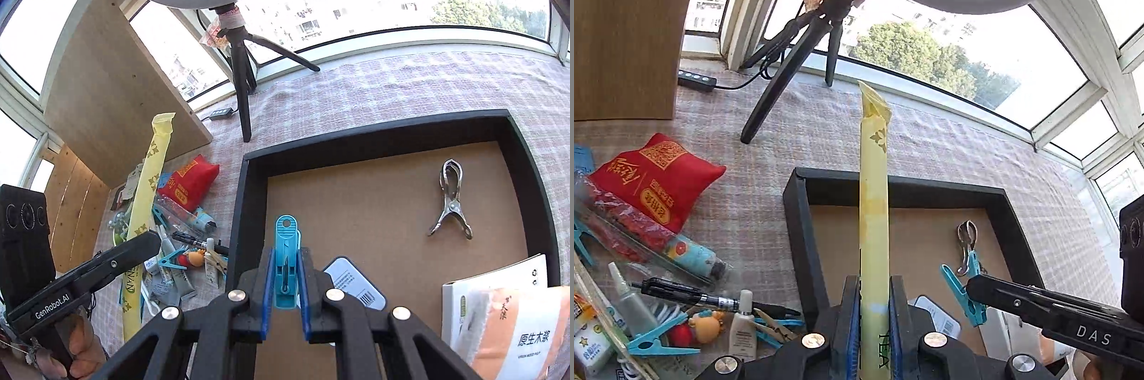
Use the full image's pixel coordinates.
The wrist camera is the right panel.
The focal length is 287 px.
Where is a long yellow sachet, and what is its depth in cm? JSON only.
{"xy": [874, 220], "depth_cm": 11.4}
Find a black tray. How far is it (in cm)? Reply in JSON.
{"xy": [805, 251], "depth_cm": 22.6}
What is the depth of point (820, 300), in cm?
20.6
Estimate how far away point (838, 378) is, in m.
0.07
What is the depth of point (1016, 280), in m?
0.41
